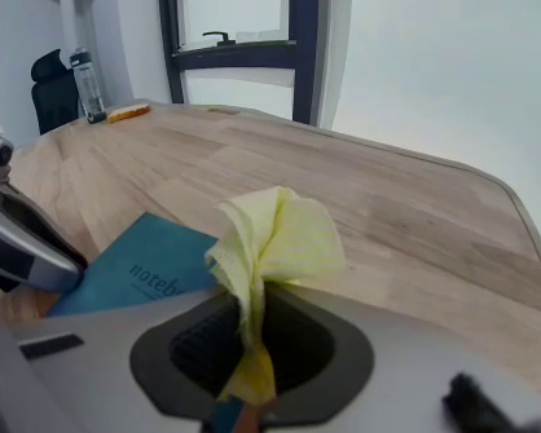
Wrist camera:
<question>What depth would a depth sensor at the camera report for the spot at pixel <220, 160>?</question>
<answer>The spot at pixel <220, 160> appears at a camera distance of 26.4 cm.</answer>
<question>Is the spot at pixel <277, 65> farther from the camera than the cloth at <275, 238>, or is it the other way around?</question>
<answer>Of the spot at pixel <277, 65> and the cloth at <275, 238>, the more remote from the camera is the spot at pixel <277, 65>.</answer>
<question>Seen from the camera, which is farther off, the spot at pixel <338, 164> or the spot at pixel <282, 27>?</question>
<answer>As for the spot at pixel <338, 164> and the spot at pixel <282, 27>, the farther away is the spot at pixel <282, 27>.</answer>
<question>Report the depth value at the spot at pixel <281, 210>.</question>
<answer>The distance between the camera and the spot at pixel <281, 210> comes out to 11.7 cm.</answer>
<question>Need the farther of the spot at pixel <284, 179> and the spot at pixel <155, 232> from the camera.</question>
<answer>In this photo, of the spot at pixel <284, 179> and the spot at pixel <155, 232>, the more distant one is the spot at pixel <284, 179>.</answer>
